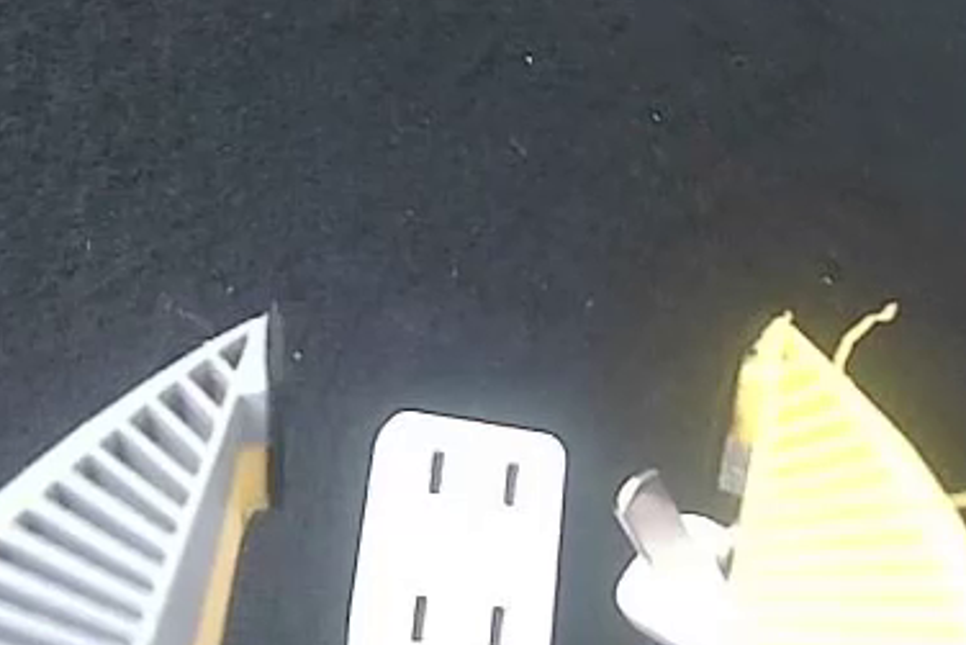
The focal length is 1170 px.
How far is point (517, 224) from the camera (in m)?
0.224
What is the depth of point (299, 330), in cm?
20.9
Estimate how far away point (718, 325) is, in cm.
22.2
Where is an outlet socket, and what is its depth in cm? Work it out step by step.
Location: (456, 592)
Edge pixels: (350, 599), (553, 628)
Apparent size = sqrt((553 - 350)**2 + (628 - 599)**2) = 205 px
True size ~ 3.1 cm
Distance = focal length * true size / apparent size = 1170 * 3.1 / 205 = 17.7 cm
